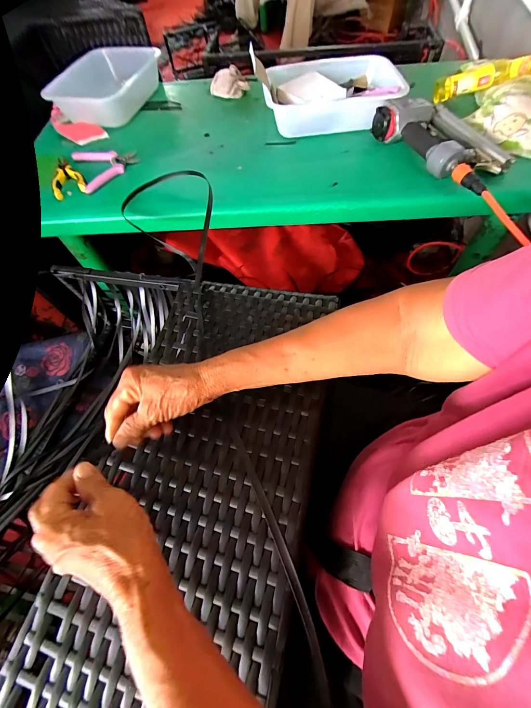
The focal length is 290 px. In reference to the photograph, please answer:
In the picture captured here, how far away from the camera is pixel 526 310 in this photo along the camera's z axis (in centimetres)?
18.3

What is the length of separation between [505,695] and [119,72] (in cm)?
124.6

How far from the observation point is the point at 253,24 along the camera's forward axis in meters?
1.807

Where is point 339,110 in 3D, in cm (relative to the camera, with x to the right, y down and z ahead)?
(15.2, -49.9, 59.5)

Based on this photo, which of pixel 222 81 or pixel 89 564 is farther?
pixel 222 81

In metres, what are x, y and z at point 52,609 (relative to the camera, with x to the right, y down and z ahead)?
(-0.204, 0.244, 0.278)

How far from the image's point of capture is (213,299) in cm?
43.1

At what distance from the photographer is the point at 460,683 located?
14.2 centimetres

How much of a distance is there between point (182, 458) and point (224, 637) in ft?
0.528

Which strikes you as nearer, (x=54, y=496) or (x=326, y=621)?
(x=54, y=496)

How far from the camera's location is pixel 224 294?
0.432 metres

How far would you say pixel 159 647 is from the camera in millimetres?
176

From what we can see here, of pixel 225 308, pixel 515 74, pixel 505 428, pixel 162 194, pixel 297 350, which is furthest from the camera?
pixel 515 74

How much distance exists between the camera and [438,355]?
25.8 cm

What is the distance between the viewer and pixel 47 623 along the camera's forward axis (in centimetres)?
27.3

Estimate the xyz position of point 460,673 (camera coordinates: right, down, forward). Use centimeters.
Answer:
(9.7, 15.9, 14.4)

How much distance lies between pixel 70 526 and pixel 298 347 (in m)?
0.230

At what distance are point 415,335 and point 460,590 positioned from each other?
18.8cm

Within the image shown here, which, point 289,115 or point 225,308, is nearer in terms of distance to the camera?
point 225,308

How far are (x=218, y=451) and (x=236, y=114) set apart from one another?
2.628 ft

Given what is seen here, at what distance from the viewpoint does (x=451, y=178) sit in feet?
1.737

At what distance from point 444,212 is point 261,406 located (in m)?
0.517

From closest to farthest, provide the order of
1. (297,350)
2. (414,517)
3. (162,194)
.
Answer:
(414,517), (297,350), (162,194)
